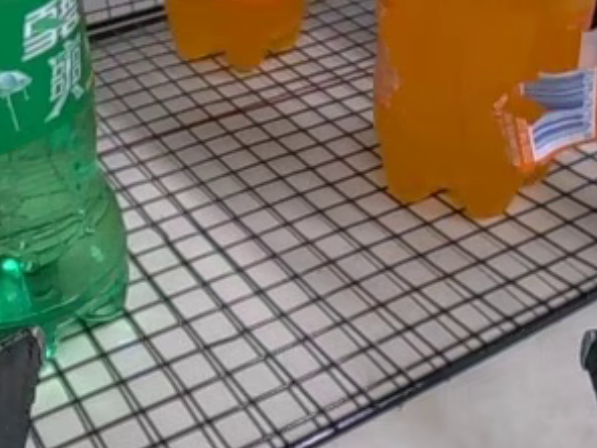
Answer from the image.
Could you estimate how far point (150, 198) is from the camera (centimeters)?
I'd say 28.1 centimeters.
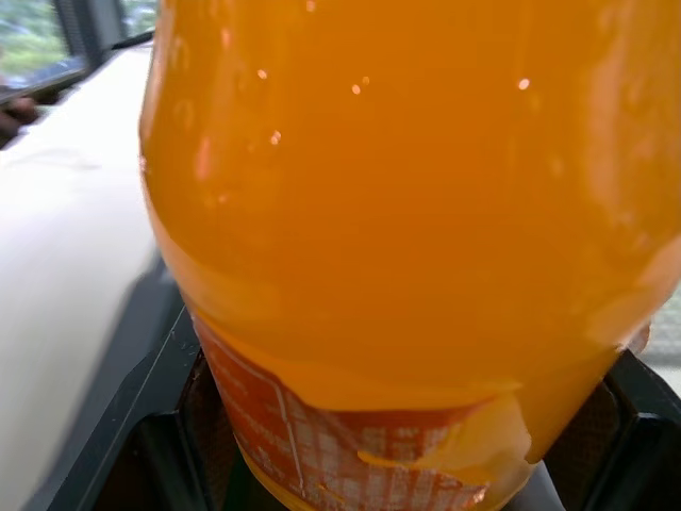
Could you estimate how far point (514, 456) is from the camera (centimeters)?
I'd say 6.1 centimeters.
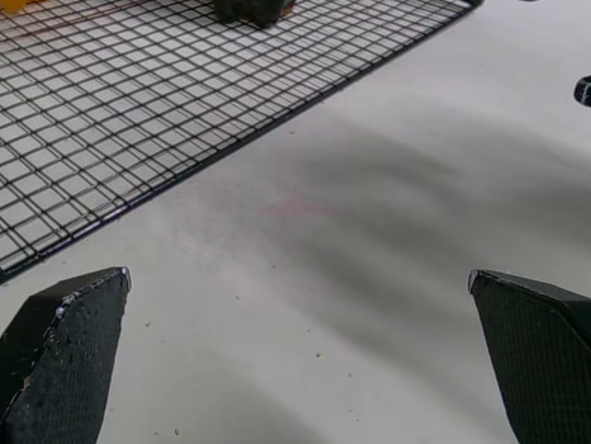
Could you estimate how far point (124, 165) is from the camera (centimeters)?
I'd say 20.8 centimeters.
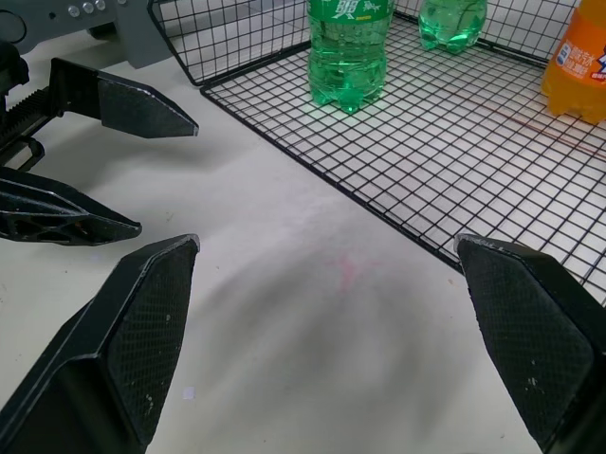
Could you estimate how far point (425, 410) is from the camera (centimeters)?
I'd say 15.0 centimeters.
